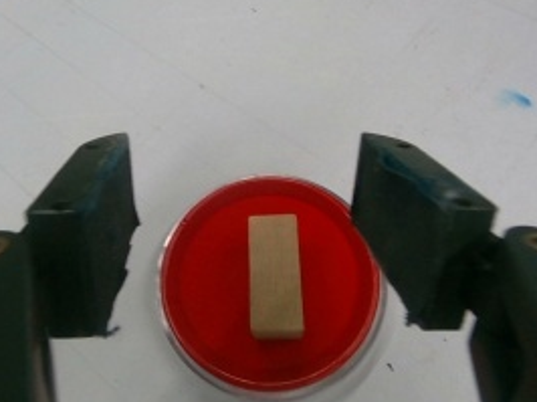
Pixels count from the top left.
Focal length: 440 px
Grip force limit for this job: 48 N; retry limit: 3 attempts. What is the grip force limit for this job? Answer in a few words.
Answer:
48 N
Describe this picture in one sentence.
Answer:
A dark two-fingered gripper is over a pale, scuffed surface, with a small tan block on a round red dish or lid below it.
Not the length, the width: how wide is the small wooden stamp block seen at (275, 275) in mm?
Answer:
approx. 15 millimeters
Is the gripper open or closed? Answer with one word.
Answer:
Open
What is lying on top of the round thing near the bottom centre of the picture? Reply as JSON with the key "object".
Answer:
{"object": "small rectangular wooden block"}
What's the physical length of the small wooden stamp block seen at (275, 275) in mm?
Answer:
approx. 36 millimeters
